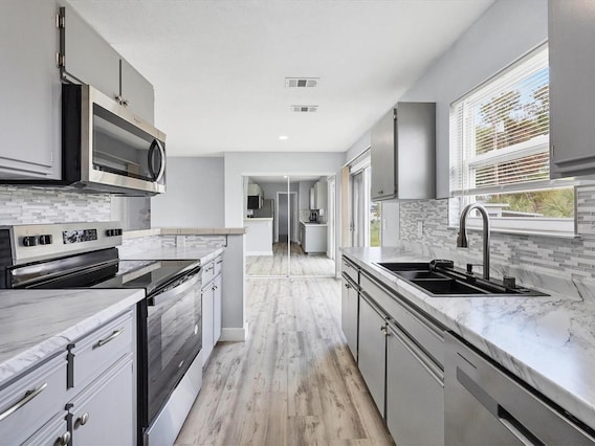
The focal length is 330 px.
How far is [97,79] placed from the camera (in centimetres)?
174

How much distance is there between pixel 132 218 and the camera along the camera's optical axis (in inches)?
118

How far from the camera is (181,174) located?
7.04m

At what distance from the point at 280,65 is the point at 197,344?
7.22 ft

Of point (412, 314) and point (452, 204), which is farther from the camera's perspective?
point (452, 204)

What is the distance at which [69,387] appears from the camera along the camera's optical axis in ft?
3.17

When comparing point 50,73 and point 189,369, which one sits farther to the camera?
point 189,369

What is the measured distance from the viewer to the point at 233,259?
317 cm

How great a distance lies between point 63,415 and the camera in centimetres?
94

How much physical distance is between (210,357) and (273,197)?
4684mm

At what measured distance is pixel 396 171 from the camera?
254 cm

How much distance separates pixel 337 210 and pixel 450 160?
12.6 feet

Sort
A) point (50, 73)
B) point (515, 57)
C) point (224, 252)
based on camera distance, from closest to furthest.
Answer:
point (50, 73)
point (515, 57)
point (224, 252)

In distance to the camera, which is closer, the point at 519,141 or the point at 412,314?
the point at 412,314

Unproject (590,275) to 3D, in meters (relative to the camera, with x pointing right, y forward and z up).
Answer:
(1.10, 1.27, -0.20)

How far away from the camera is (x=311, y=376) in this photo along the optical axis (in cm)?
252

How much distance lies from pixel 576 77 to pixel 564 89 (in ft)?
0.17

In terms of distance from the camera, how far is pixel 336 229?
6327 mm

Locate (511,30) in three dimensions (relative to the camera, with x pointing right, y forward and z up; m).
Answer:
(1.12, 1.75, 1.00)

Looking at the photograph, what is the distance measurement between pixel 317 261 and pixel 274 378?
17.1ft

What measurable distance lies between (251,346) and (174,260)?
1.25m

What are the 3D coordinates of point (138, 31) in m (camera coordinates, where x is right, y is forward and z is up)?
(-1.03, 2.14, 1.23)

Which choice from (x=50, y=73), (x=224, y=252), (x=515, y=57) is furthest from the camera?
(x=224, y=252)
